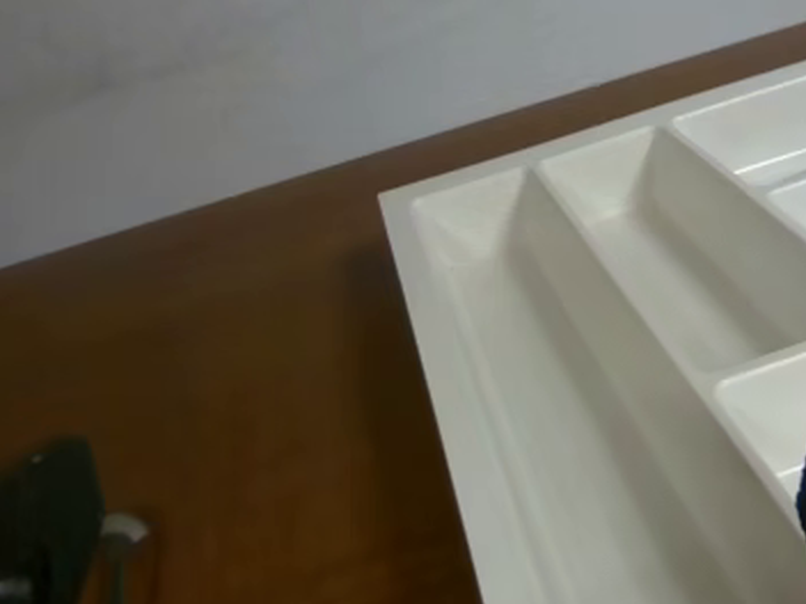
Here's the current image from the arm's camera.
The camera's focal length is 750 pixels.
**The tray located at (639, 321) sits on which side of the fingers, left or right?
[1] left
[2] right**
2

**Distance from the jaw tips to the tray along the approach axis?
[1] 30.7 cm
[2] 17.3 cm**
2

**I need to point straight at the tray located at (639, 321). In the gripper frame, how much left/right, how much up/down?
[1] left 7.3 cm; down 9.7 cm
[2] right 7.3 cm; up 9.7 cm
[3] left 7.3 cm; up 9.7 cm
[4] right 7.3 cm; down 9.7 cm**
4

